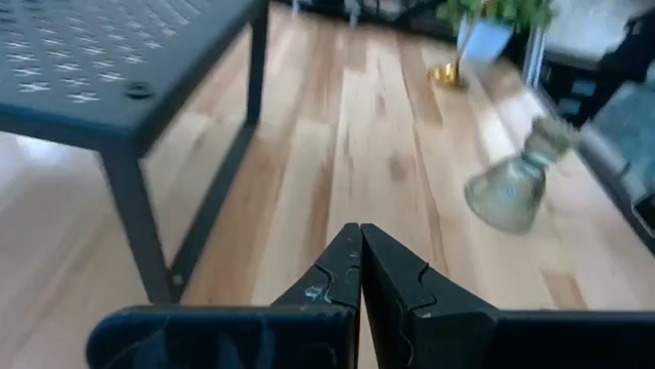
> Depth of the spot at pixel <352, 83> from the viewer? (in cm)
44.5 centimetres.
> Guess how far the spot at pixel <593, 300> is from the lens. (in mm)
263 millimetres.
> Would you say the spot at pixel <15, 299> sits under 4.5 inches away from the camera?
No.
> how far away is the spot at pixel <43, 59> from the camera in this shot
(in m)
0.121 metres.
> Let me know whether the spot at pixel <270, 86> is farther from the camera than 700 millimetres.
No.
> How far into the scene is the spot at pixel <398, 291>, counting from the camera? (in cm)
6.4 centimetres.
